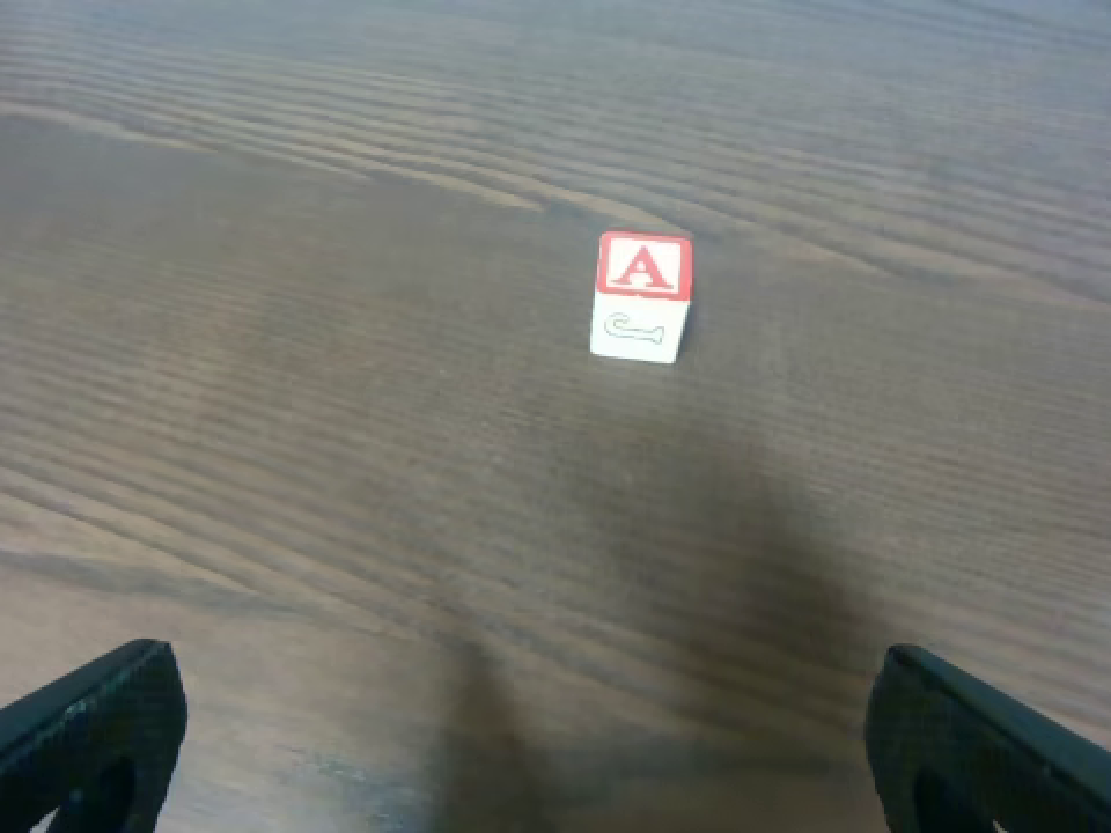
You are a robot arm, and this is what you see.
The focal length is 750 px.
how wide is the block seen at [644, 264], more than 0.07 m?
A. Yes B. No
B.
